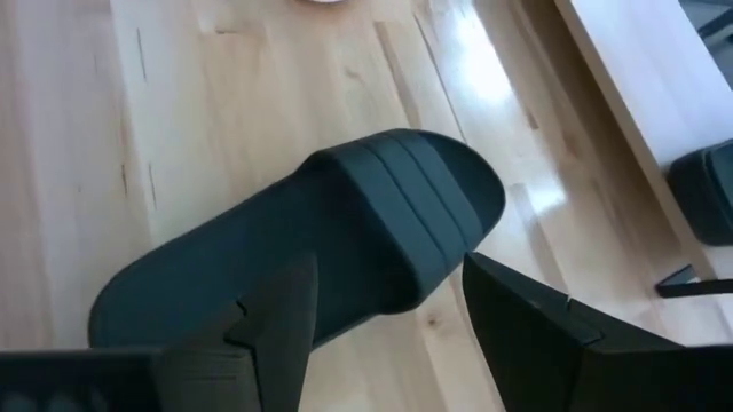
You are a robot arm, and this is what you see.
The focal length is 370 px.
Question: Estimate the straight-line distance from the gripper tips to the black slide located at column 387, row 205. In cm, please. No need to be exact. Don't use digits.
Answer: Seven centimetres.

